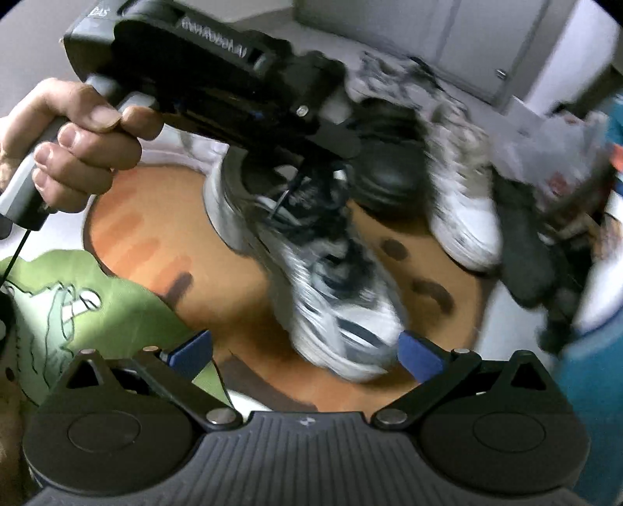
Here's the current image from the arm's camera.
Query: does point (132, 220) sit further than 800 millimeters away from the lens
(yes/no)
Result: No
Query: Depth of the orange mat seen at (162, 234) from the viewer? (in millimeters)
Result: 350 millimeters
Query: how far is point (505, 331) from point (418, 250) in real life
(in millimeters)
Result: 180 millimeters
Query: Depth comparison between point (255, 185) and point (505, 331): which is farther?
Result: Point (505, 331)
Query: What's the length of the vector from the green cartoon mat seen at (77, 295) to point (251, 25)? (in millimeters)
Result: 804 millimeters
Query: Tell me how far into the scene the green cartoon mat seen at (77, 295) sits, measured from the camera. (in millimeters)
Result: 298 millimeters
